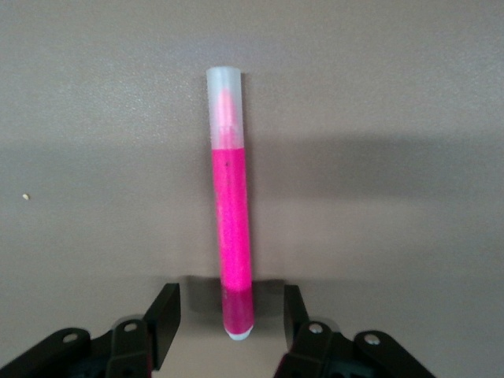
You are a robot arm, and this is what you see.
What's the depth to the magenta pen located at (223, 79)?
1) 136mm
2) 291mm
1) 136mm
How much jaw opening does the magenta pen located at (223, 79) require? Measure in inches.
0.6in
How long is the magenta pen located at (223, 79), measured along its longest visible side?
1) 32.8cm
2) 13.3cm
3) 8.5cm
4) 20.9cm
2) 13.3cm
